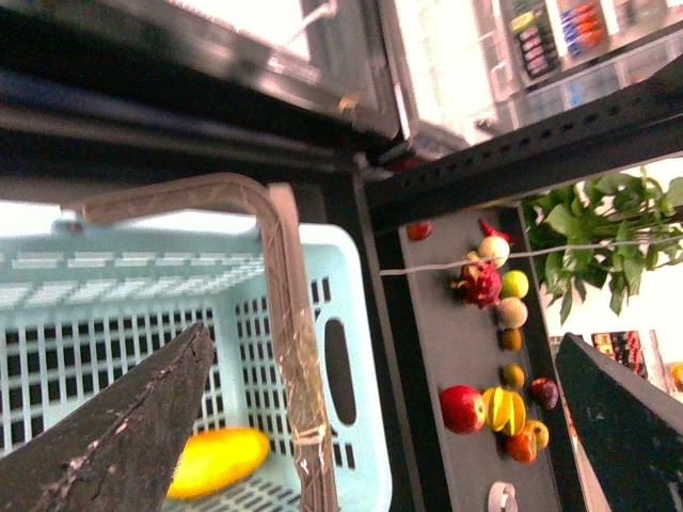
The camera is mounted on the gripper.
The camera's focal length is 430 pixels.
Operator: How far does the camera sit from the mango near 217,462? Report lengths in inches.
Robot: 16.7in
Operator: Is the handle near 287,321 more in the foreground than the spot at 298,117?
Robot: Yes
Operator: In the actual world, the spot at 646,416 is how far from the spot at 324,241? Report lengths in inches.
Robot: 13.9in
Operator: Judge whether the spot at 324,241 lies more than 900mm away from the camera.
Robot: No
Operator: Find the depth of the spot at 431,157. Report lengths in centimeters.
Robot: 71.4cm
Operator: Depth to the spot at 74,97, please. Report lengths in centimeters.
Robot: 37.5cm
